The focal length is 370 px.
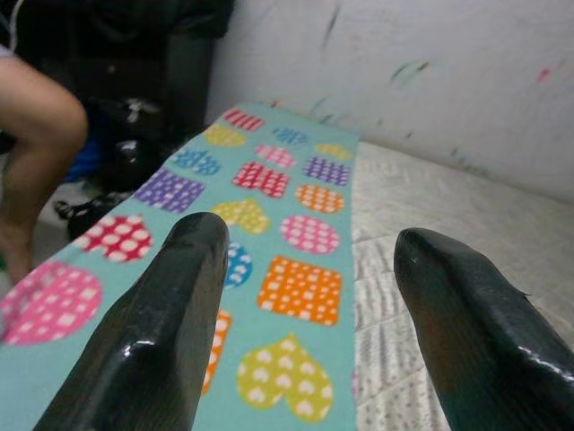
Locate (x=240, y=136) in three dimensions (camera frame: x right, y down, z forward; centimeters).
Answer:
(-15.2, -23.0, 108.1)

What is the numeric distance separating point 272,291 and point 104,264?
0.27m

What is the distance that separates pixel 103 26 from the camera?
0.98 metres

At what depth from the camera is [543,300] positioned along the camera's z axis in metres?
0.78

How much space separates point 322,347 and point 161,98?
2.919ft

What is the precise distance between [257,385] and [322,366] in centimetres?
9.7

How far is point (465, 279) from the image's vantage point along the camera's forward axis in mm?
70

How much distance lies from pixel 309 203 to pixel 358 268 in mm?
225

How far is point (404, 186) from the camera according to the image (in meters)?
1.11

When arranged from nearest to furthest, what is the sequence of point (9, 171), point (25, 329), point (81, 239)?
1. point (25, 329)
2. point (81, 239)
3. point (9, 171)

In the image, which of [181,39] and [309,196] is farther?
[181,39]

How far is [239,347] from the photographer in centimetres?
50.1

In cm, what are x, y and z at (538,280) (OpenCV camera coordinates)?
(56.8, 15.2, 84.3)

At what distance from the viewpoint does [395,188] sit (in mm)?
1084

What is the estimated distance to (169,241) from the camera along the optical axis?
82mm

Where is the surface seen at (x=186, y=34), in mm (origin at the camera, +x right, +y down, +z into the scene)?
(-286, -488, 986)

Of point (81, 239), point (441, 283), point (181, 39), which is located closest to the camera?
point (441, 283)

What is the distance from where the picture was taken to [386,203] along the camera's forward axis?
3.226ft

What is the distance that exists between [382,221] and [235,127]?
537 mm

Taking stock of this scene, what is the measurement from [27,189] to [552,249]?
1332 mm

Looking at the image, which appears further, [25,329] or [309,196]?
[309,196]

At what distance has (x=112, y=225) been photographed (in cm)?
64.2

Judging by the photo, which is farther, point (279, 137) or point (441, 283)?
point (279, 137)
